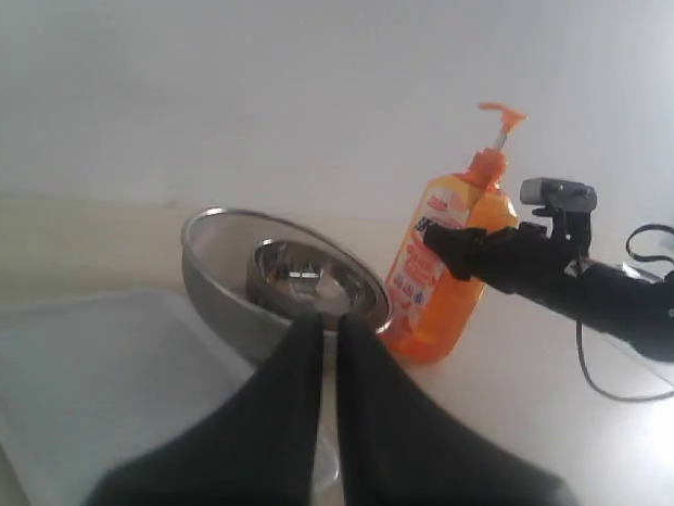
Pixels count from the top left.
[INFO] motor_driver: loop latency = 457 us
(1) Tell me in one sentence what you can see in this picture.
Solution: A black robot arm is next to a tilted orange pump bottle, with a metal bowl and a pale grey tray nearby on a light surface.
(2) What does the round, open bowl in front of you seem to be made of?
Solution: Shiny metal, probably steel
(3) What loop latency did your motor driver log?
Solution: The motor driver logged a loop latency of 457 us.
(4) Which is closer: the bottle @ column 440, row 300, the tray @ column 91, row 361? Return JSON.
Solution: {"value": "tray"}
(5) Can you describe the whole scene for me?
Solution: I'm looking over a pale surface with a light grey tray on the left and a shiny metal bowl near the middle. On the right, a black robot arm reaches towards an orange pump bottle that is leaning over. The wall behind is plain and grey, and the dark, blurry shapes at the bottom are probably my own gripper.
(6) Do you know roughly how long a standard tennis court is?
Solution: A standard tennis court is about 23.8 metres long.
